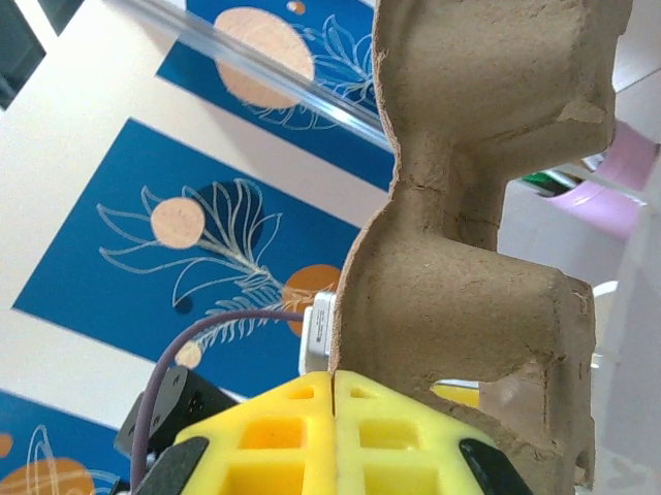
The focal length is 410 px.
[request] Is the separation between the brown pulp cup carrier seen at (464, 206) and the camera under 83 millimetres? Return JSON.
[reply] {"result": false}
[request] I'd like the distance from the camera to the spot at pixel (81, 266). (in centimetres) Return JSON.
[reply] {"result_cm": 73.7}
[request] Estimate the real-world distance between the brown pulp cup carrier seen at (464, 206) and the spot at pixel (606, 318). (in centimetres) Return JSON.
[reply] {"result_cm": 35.0}
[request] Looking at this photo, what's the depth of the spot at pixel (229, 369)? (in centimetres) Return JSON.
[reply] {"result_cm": 77.2}
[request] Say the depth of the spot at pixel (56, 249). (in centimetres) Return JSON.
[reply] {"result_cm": 73.1}
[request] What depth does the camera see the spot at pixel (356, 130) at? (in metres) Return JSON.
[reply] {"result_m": 0.938}
